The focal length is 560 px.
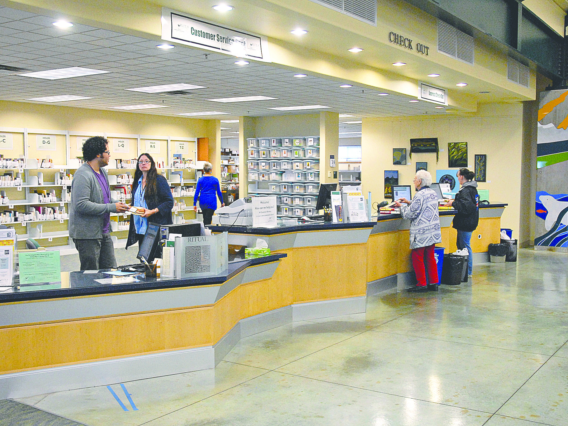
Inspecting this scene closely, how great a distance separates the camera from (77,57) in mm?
6424

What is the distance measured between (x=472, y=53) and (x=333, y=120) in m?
4.73

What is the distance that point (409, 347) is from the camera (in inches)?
200

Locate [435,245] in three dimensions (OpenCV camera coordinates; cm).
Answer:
(221, 47, 827)

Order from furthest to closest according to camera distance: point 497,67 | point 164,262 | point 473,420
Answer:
point 497,67
point 164,262
point 473,420

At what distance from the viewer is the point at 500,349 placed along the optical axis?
502cm

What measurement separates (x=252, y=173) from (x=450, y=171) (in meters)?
4.87

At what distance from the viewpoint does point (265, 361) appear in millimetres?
4667

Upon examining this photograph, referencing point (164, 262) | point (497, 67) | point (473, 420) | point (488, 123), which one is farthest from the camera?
point (488, 123)

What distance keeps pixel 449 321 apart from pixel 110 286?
3.68 meters

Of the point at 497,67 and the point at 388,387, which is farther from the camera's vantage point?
the point at 497,67

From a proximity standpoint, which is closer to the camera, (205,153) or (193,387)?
(193,387)

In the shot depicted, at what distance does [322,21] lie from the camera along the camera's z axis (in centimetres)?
583

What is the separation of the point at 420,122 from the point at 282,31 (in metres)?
8.45

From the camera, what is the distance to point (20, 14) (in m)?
4.63

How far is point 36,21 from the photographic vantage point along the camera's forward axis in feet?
16.0

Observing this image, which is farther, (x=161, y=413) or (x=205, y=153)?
(x=205, y=153)

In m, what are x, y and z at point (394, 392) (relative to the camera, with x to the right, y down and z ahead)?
(0.78, 1.26, 3.99)

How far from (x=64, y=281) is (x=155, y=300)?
0.67 metres

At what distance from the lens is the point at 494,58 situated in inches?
395

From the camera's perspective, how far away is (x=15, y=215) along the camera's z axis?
34.9 ft

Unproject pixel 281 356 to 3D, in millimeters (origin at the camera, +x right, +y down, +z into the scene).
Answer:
(-18, 1222, 4806)

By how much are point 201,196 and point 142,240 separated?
4.62m
